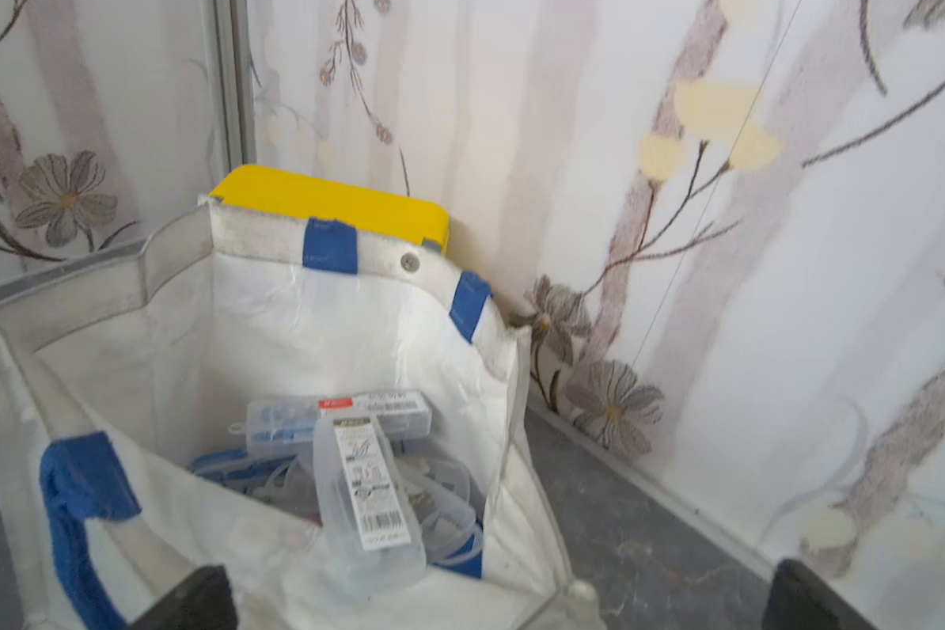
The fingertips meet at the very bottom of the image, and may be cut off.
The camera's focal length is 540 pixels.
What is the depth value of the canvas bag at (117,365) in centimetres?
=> 28.3
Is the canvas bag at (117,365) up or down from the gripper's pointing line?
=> down
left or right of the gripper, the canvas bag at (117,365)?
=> left
